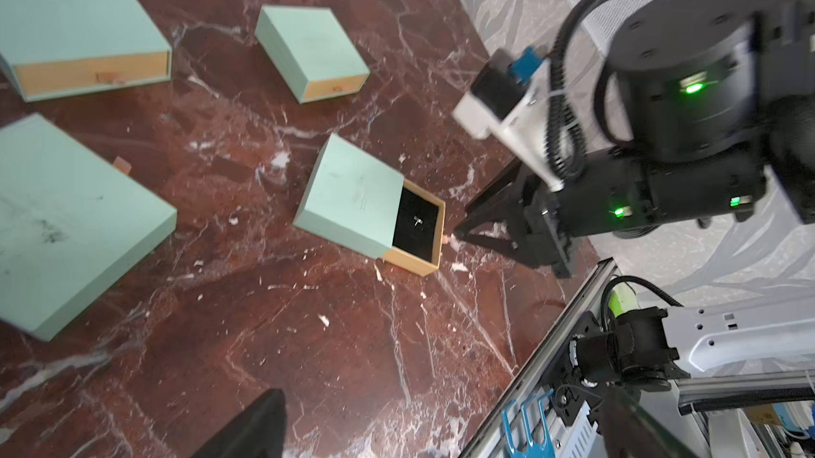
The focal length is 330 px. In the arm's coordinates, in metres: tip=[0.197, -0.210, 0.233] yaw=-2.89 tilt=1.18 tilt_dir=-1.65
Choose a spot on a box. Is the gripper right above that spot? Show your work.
Box: pixel (323, 69)
Spot straight below the gripper: (258, 436)
Offset right in the image: about -0.039 m, ignoring height (the point only appears right of the landing spot because of the viewpoint)
Offset up in the image: about 0.328 m
Image right, in the arm's axes = (cos(yaw), sin(yaw)) = (cos(-2.89), sin(-2.89)) = (-0.969, -0.249)
Image up, in the arm's axes = (-sin(yaw), cos(yaw)) = (0.249, -0.969)
Move = offset right * image right + offset up * image up = -0.039 * (-0.969, -0.249) + 0.328 * (0.249, -0.969) = (0.119, -0.308) m
Target = tip + move = (0.197, -0.210) + (0.119, -0.308) = (0.316, -0.518) m
Distance to move = sqrt(0.119^2 + (-0.308)^2) = 0.330 m
Lined up (within 0.02 m)? 0.330 >= 0.02, so no
